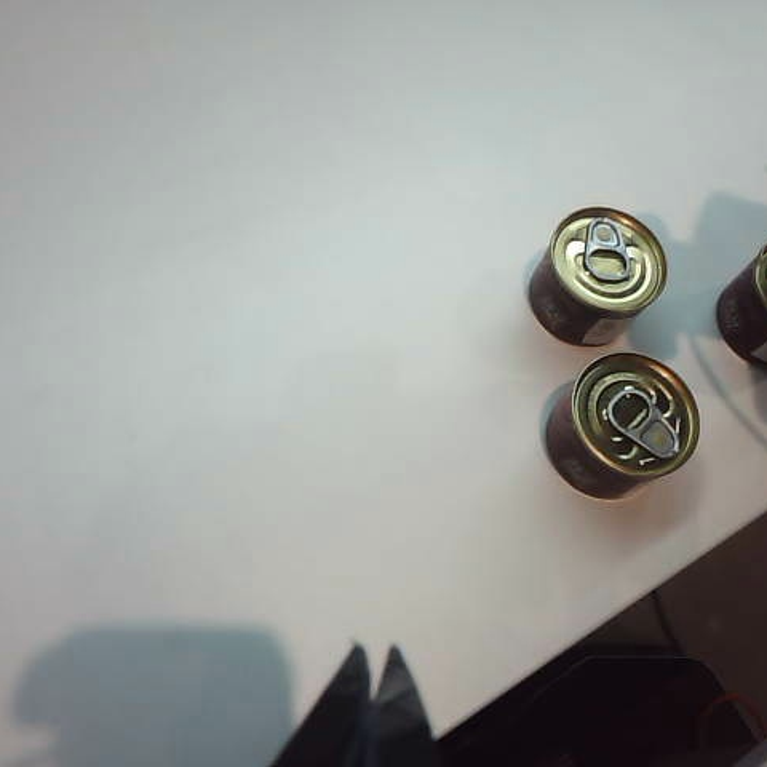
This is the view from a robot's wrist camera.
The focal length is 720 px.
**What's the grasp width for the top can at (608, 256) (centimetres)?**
5.3 cm

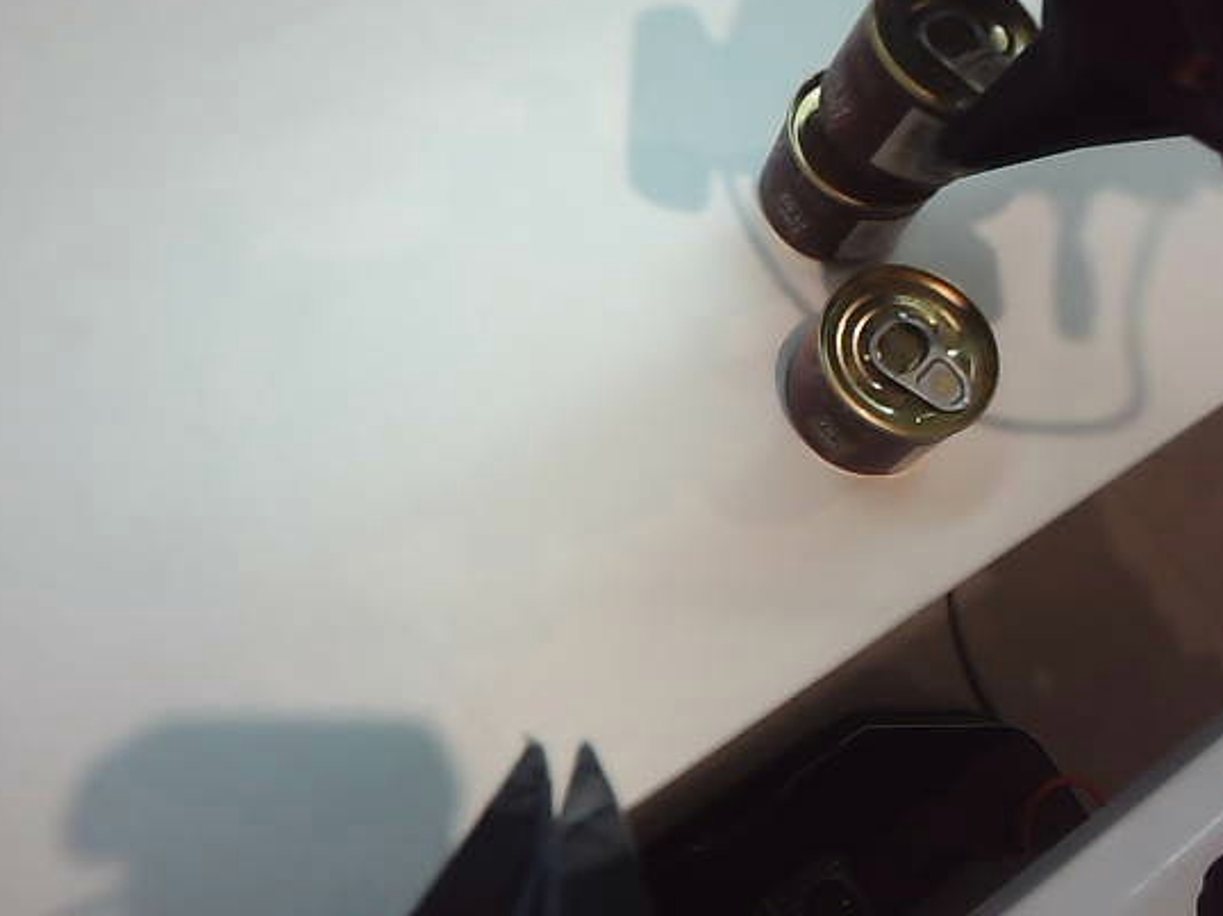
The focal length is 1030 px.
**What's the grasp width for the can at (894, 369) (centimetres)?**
6.3 cm

